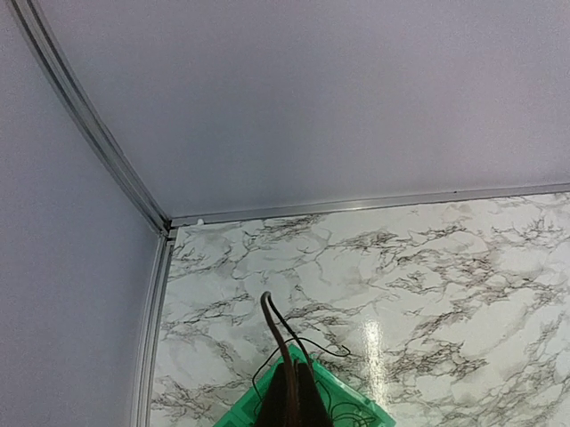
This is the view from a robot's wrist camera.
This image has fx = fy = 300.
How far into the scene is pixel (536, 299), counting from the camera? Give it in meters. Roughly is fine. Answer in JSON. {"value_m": 0.40}
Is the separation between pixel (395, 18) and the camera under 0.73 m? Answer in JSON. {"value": true}
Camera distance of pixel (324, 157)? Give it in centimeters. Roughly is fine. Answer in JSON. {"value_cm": 51}
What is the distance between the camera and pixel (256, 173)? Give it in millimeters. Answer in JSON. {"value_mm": 537}
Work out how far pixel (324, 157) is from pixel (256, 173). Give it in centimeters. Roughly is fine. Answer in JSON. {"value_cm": 13}
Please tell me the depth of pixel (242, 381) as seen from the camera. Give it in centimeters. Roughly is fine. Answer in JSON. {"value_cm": 41}
